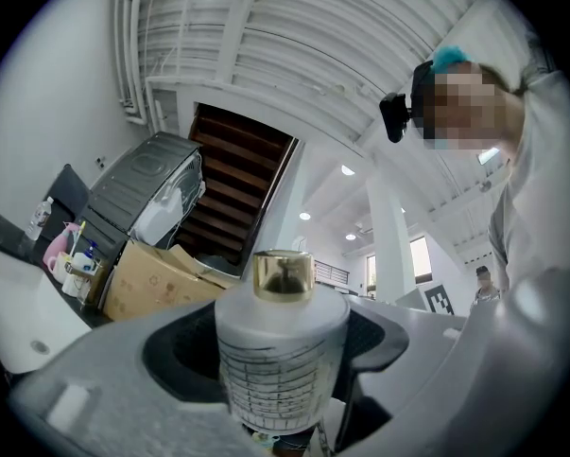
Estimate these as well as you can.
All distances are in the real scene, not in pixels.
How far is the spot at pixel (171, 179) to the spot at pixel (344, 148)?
Straight line: 1.64 metres.

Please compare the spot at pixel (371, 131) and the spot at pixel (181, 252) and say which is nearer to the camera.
The closer one is the spot at pixel (181, 252).

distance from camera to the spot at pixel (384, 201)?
Looks like 1.23 metres.

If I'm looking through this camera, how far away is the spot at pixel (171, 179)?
Somewhere near 0.79 metres.

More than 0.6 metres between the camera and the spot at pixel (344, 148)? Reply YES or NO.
YES.

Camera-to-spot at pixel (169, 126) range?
1.53 metres.

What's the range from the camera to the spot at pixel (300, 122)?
1.27 metres.

